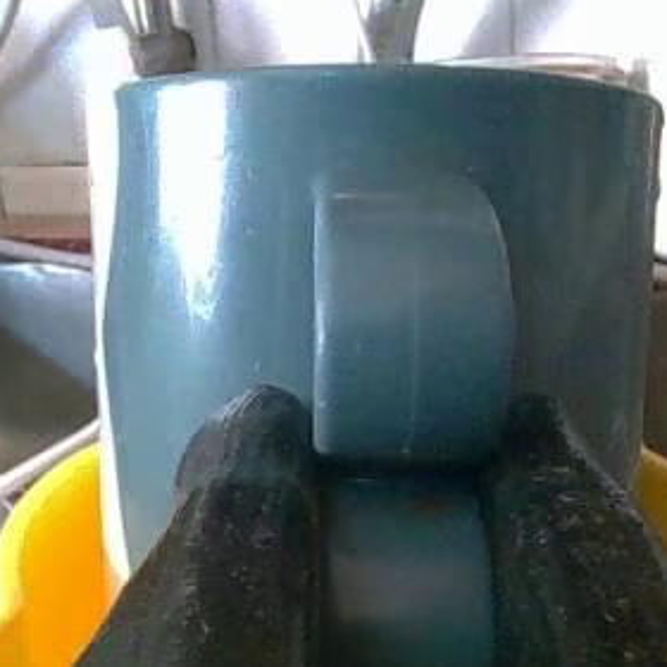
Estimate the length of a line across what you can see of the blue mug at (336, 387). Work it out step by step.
Physical span ≈ 7.3 cm
Opposite edges: (100, 372), (639, 408)
Span in pixels = √((639 - 100)² + (408 - 372)²) = 540 px
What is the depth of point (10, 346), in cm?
64.2
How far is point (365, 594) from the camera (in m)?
0.079
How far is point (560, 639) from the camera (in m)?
0.064
